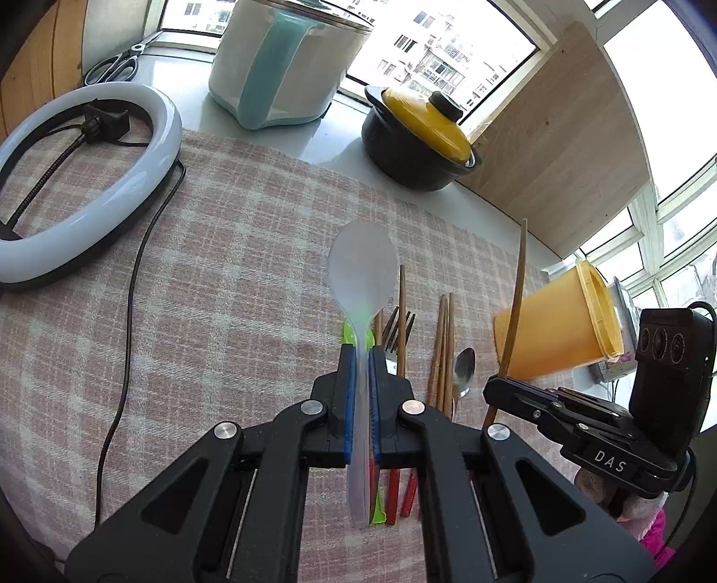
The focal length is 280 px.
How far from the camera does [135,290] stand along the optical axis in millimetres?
140

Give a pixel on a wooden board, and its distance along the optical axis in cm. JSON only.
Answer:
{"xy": [560, 153], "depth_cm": 38.9}

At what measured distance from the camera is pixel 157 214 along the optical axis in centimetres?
15.7

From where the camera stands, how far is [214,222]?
0.193 m

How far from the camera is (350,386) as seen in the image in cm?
9.0

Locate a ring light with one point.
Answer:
[85, 180]

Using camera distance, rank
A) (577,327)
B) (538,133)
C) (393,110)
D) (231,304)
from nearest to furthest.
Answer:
1. (231,304)
2. (577,327)
3. (393,110)
4. (538,133)

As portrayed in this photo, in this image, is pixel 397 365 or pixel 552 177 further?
pixel 552 177

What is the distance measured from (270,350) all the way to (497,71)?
1.893 feet

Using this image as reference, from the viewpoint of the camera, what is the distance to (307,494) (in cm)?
14.1

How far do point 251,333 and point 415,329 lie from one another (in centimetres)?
14.6

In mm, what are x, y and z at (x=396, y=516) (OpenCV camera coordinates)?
(29, 185, 159)

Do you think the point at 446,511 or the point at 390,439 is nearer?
the point at 446,511

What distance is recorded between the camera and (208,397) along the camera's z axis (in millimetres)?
142

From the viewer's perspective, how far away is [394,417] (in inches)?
2.97

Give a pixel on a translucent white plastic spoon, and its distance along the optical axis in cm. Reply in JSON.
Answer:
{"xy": [363, 274], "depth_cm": 13.9}

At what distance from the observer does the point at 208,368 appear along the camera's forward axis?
149mm

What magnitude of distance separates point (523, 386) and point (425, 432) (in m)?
0.121

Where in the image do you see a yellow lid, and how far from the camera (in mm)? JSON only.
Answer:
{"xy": [427, 122], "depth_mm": 278}

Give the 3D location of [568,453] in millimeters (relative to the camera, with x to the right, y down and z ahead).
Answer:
(107, 87, 90)

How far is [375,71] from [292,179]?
324 mm
